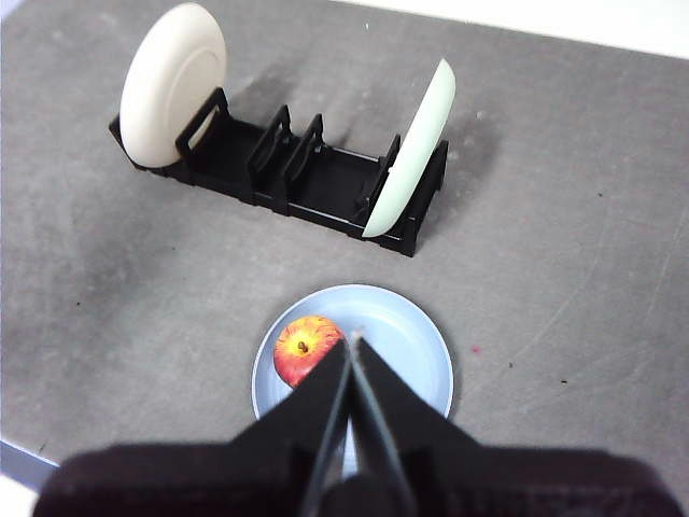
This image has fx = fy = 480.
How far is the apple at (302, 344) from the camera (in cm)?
44.8
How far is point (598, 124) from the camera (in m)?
0.650
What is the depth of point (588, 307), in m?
0.527
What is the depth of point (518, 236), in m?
0.576
